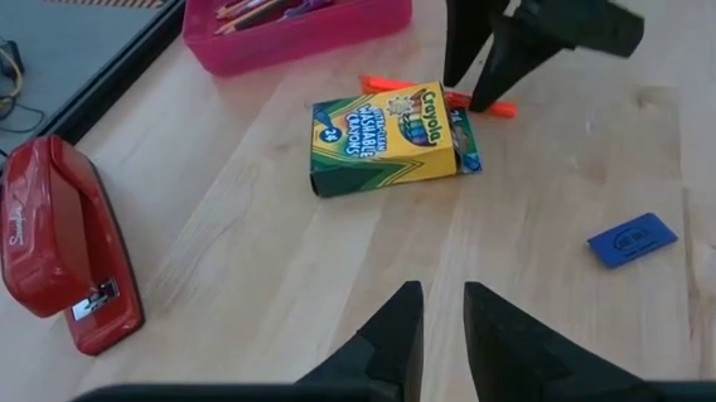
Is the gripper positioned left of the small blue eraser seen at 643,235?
yes

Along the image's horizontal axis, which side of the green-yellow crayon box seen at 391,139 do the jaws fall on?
right

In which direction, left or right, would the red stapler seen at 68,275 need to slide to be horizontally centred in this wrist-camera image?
right

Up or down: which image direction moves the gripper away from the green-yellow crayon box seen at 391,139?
down

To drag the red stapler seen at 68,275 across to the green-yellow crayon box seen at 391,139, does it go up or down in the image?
up

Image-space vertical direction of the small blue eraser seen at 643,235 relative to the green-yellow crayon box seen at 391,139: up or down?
down

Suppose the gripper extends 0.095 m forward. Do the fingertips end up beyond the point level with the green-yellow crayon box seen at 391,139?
no

